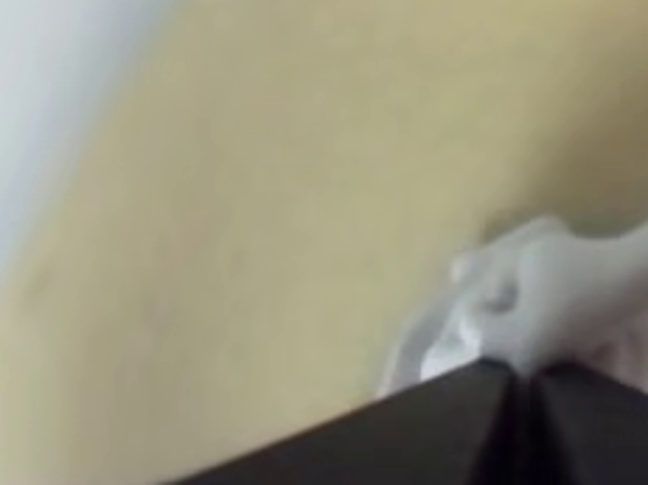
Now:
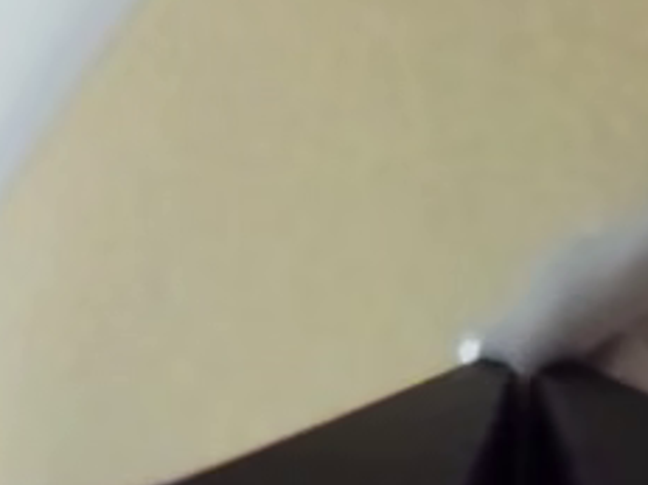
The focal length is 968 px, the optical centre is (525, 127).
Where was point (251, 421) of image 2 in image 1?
out of view
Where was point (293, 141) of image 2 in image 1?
[89, 452]
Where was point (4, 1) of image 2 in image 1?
out of view
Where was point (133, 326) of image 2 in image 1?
out of view
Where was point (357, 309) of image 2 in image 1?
out of view
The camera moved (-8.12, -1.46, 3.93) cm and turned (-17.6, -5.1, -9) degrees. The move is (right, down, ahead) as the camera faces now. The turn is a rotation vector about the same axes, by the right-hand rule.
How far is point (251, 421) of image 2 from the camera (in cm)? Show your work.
In image 1: out of view, so can't triangulate
Estimated depth ≈ 38.7 cm
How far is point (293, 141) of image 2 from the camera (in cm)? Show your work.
In image 1: (89, 452)
Lens distortion: too large to triangulate
Estimated depth ≈ 41.5 cm
